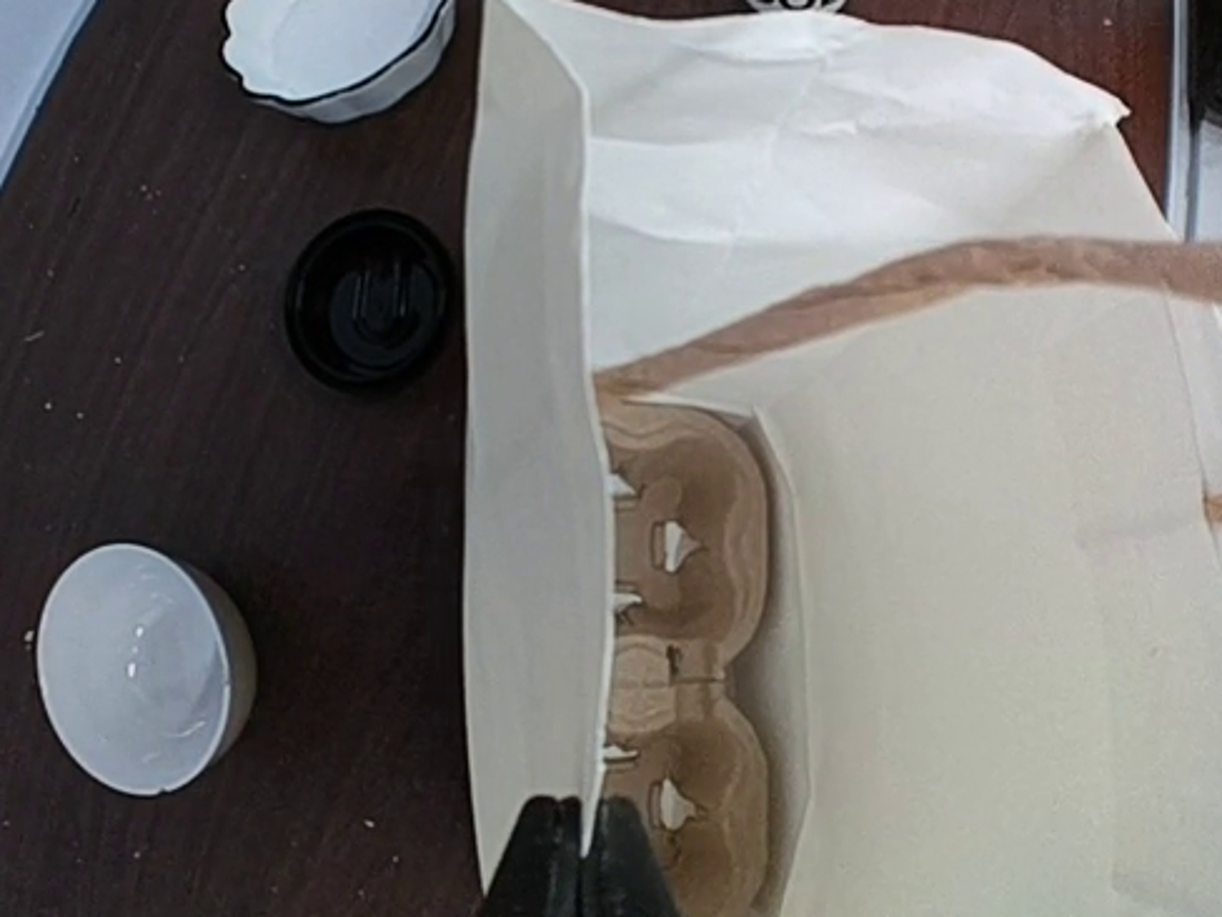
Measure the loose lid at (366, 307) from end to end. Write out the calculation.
Real span: about 8.8 cm
Edges: (366, 211), (366, 392)
Span in pixels = 392 - 211 = 181 px
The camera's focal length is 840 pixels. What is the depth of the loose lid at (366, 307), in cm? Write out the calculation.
Depth = focal length * real span / span in pixels = 840 * 8.8 / 181 = 40.8 cm
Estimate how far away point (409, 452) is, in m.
0.397
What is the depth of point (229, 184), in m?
0.446
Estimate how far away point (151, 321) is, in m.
0.438
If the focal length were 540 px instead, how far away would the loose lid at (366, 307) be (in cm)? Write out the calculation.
Depth = focal length * real span / span in pixels = 540 * 8.8 / 181 = 26.3 cm
